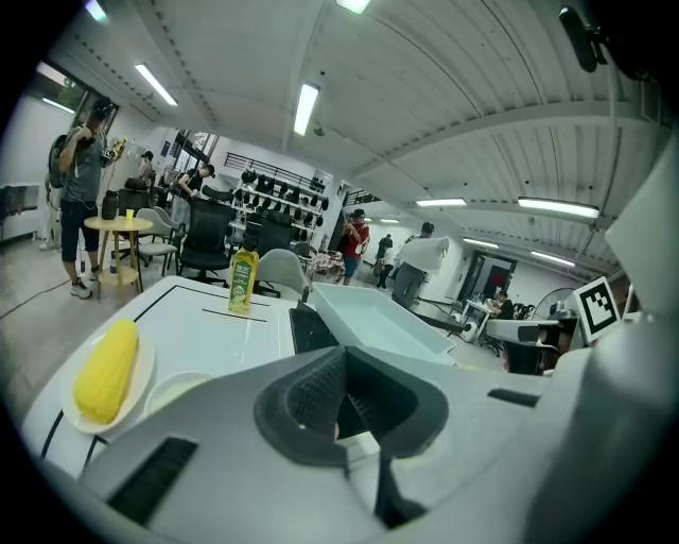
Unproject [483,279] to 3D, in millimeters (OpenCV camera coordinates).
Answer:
(4295, 324, 3942)

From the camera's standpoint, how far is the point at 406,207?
4.40 meters

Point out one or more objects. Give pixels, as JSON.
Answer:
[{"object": "pan", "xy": [376, 324]}]

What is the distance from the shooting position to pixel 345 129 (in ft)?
7.07

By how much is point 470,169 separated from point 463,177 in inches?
13.01

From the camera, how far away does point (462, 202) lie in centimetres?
251.2

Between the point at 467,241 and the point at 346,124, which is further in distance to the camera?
the point at 467,241

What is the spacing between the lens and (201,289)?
0.30 metres

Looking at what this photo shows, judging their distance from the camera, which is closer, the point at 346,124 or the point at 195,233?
the point at 195,233

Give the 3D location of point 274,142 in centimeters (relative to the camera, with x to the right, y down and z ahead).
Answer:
(-160.1, -298.5, 302.8)

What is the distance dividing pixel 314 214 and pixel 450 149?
108.18 inches

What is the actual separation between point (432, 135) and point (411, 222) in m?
3.13

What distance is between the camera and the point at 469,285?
13.563ft

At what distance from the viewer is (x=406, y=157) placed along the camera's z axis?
7.338 ft

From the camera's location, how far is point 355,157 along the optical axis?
10.128 feet

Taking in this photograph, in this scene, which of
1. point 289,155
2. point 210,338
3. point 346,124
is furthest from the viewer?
point 289,155

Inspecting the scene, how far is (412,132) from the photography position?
175.9cm

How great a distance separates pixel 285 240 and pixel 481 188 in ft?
11.55
